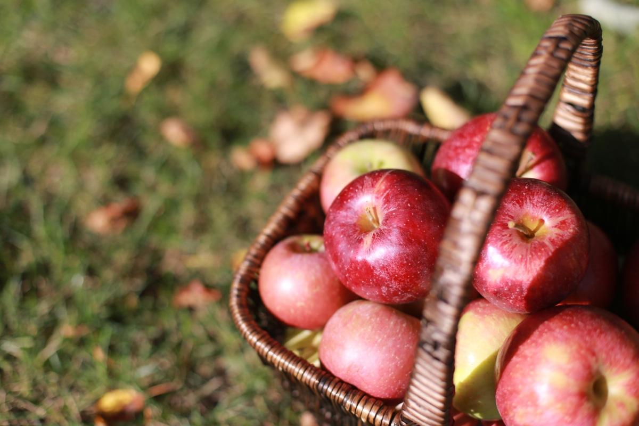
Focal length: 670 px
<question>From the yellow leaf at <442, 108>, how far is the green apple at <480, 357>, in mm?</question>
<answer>About 253 mm.</answer>
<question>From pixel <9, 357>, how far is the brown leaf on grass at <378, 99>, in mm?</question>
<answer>About 369 mm.</answer>
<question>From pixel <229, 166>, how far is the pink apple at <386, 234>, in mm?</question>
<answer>About 272 mm.</answer>
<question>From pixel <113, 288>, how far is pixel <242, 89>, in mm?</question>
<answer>About 233 mm.</answer>
